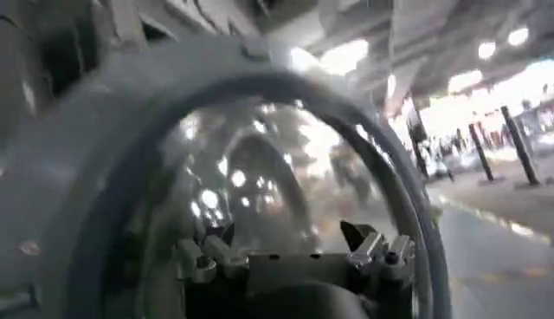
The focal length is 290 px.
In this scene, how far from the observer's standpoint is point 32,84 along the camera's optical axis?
0.29 metres

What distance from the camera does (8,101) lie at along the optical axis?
266 millimetres

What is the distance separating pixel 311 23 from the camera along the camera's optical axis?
5263 millimetres

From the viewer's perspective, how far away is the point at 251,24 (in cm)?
490.2

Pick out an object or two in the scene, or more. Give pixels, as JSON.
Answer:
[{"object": "door ring", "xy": [105, 156]}]

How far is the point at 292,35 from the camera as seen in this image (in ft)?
18.21

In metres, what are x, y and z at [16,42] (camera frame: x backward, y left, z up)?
(-0.291, 0.266, 0.123)

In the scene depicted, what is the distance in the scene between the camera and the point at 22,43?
0.30 m

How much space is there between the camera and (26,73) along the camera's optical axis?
0.29 m

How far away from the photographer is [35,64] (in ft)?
0.99
